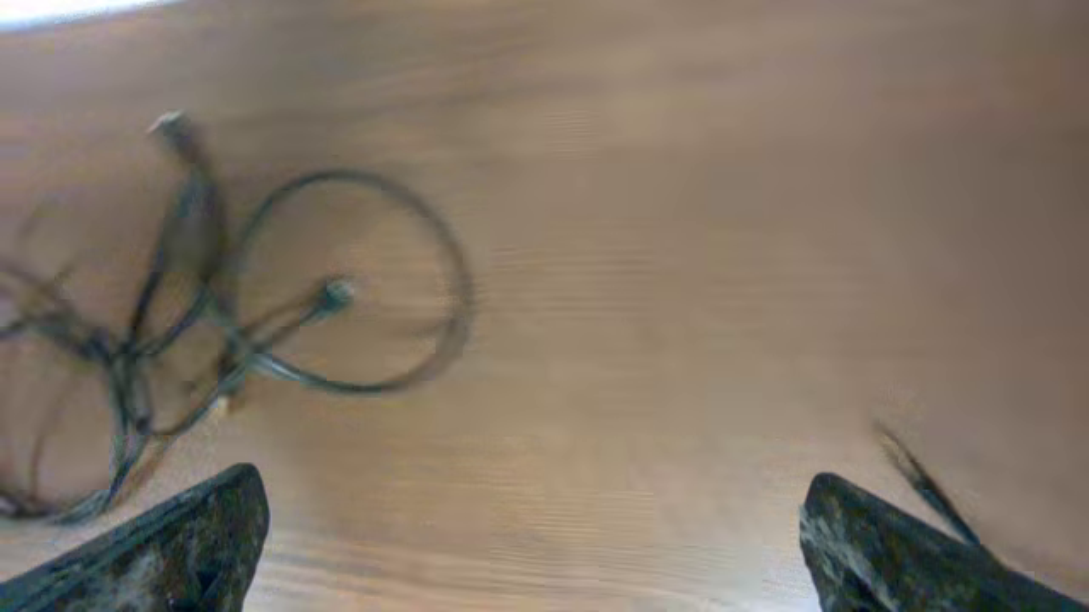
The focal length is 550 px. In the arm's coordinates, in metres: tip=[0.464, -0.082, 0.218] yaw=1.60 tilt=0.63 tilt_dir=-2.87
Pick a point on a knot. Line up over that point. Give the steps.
Knot: at (230, 349)
Spot straight below the gripper: (610, 435)
Gap right in the picture ≈ -0.256 m
Gap up in the picture ≈ 0.053 m
Picture right, in the arm's axes = (cos(yaw), sin(yaw)) = (cos(1.60), sin(1.60)) = (-0.029, 1.000)
Picture up, in the arm's axes = (-sin(yaw), cos(yaw)) = (-1.000, -0.029)
Move = gap right × picture right + gap up × picture up = -0.256 × (-0.029, 1.000) + 0.053 × (-1.000, -0.029) = (-0.046, -0.258) m
Target = tip + move = (0.464, -0.082) + (-0.046, -0.258) = (0.418, -0.340) m
Length of the move = √((-0.046)² + (-0.258)²) = 0.262 m
Already lined up (within 0.02 m)? 0.262 ≥ 0.02, so no
